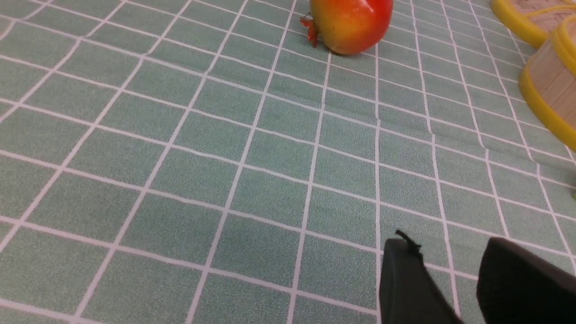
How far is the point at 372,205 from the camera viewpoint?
0.269 meters

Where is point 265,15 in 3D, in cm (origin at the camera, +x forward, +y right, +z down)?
(40.5, -2.5, -15.0)

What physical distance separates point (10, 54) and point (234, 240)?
200 mm

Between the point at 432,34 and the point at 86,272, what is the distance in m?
0.436

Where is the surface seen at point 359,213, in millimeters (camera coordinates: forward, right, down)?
(262, 45, 30)

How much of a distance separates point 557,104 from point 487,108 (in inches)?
2.56

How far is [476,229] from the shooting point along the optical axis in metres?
0.280

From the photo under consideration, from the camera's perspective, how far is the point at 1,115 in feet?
0.780

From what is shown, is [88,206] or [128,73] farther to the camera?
[128,73]

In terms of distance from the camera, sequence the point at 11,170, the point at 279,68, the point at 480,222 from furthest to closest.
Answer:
the point at 279,68, the point at 480,222, the point at 11,170

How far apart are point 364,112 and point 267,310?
19.4 cm

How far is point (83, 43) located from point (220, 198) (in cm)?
16.6

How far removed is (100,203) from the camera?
219 millimetres

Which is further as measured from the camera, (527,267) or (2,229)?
(2,229)

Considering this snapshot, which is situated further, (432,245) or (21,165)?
(432,245)

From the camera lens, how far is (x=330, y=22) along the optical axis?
35.7cm

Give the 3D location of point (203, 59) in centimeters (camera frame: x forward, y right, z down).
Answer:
(32.9, -7.1, -8.7)

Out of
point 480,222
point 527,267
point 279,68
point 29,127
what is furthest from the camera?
point 279,68

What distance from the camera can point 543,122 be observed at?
402 millimetres

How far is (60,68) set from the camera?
27.7 centimetres

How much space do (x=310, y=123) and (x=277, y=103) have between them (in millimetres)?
31

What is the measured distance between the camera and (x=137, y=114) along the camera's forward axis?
268mm

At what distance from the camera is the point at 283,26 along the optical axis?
399 millimetres
